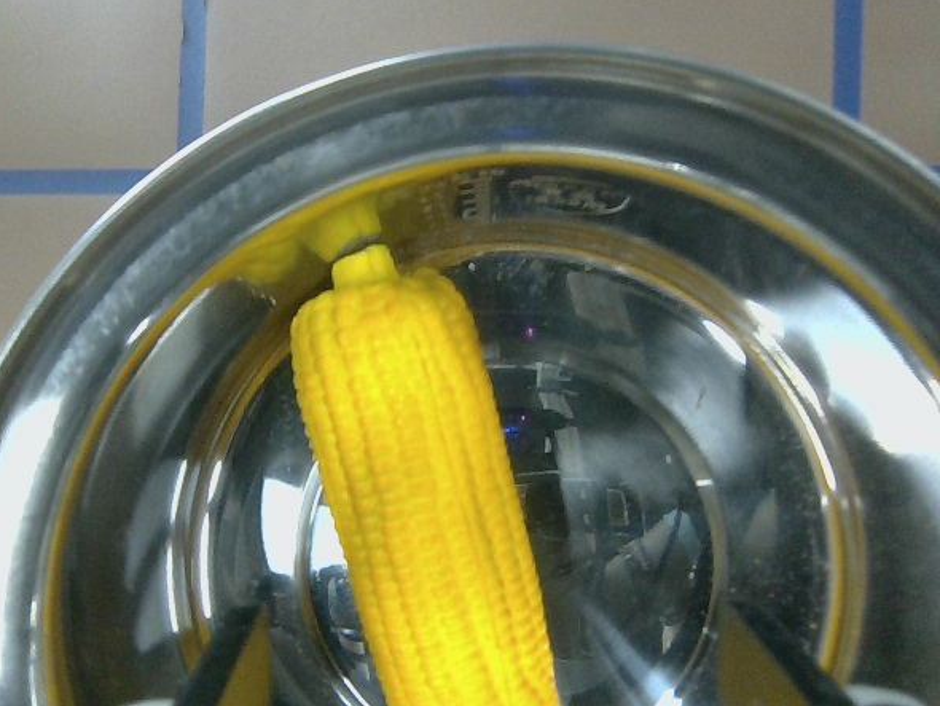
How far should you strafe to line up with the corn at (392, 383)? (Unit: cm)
Around 2.2 centimetres to the left.

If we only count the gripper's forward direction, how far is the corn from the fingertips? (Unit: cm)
The corn: 2.5 centimetres.

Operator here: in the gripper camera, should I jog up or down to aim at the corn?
Up, in the camera frame.

